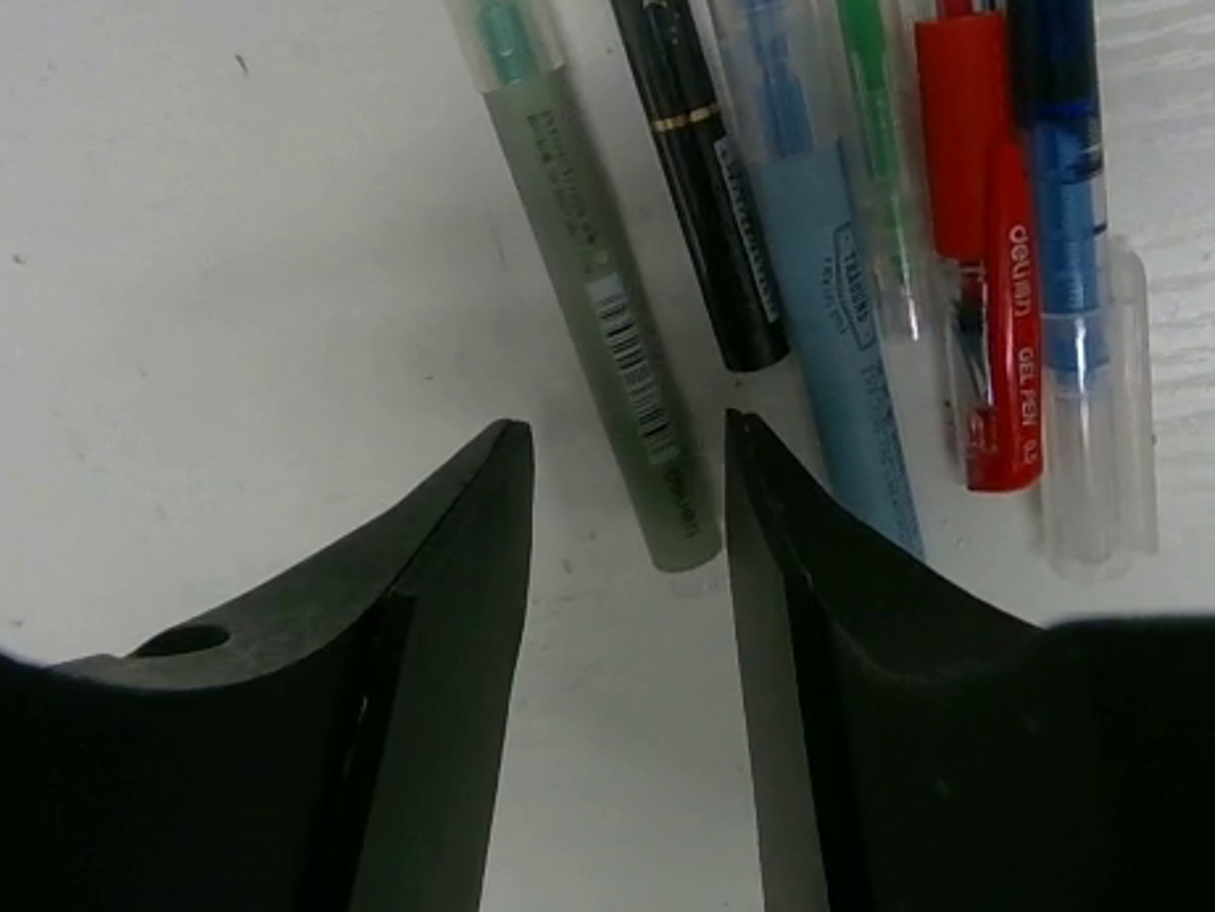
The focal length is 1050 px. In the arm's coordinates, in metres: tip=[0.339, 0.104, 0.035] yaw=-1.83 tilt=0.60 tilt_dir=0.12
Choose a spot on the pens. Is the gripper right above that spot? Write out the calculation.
Pens: pixel (871, 85)
Going straight down, the gripper lands at: (636, 424)
Gap right in the picture ~ 0.033 m
Gap up in the picture ~ 0.049 m
Picture right, in the arm's axes = (cos(yaw), sin(yaw)) = (cos(-1.83), sin(-1.83)) = (-0.256, -0.967)
Picture up, in the arm's axes = (-sin(yaw), cos(yaw)) = (0.967, -0.256)
Move = gap right * picture right + gap up * picture up = 0.033 * (-0.256, -0.967) + 0.049 * (0.967, -0.256) = (0.039, -0.044) m
Goal = tip + move = (0.339, 0.104) + (0.039, -0.044) = (0.378, 0.060) m
Distance to move = sqrt(0.039**2 + (-0.044)**2) = 0.059 m
Lined up (within 0.02 m)? 0.059 >= 0.02, so no
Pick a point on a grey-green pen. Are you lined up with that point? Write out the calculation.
Grey-green pen: pixel (581, 270)
Going straight down, the gripper lands at: (636, 424)
Gap right in the picture ~ -0.007 m
Gap up in the picture ~ 0.023 m
Picture right, in the arm's axes = (cos(yaw), sin(yaw)) = (cos(-1.83), sin(-1.83)) = (-0.256, -0.967)
Picture up, in the arm's axes = (-sin(yaw), cos(yaw)) = (0.967, -0.256)
Move = gap right * picture right + gap up * picture up = -0.007 * (-0.256, -0.967) + 0.023 * (0.967, -0.256) = (0.024, 0.001) m
Goal = tip + move = (0.339, 0.104) + (0.024, 0.001) = (0.363, 0.105) m
Distance to move = sqrt(0.024**2 + 0.001**2) = 0.024 m
Lined up (within 0.02 m)? 0.024 >= 0.02, so no
